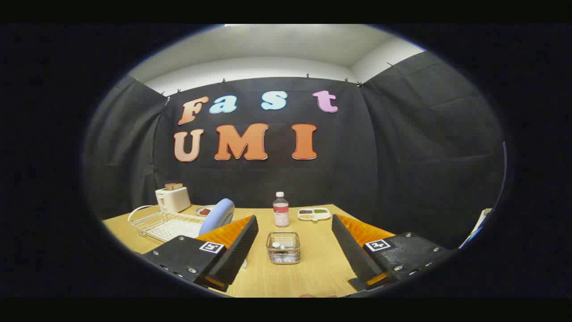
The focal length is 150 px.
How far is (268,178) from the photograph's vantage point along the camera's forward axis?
2.780ft

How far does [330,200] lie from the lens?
0.864 meters

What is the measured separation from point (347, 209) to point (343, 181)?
0.714ft

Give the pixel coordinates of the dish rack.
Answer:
(163, 223)

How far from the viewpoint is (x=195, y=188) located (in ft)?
2.689

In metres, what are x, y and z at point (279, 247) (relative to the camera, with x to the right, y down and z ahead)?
(-0.024, 0.229, 0.309)

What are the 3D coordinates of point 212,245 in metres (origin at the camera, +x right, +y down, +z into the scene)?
(-0.050, 0.058, 0.072)

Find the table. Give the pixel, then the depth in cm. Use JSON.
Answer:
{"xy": [313, 273], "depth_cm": 24.9}

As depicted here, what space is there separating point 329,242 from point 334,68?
5.498ft

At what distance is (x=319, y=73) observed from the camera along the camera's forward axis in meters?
1.105

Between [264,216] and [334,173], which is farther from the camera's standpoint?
[334,173]

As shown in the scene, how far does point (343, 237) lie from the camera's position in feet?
0.348

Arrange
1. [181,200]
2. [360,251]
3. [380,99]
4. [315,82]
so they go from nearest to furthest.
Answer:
[360,251] < [181,200] < [380,99] < [315,82]

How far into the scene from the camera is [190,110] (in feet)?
2.754

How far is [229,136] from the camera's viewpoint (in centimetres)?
84.5

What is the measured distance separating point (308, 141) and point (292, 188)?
0.335 m

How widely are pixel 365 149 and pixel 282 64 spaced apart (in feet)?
3.854

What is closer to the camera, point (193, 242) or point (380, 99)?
point (193, 242)

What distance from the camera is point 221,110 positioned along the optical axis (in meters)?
0.851
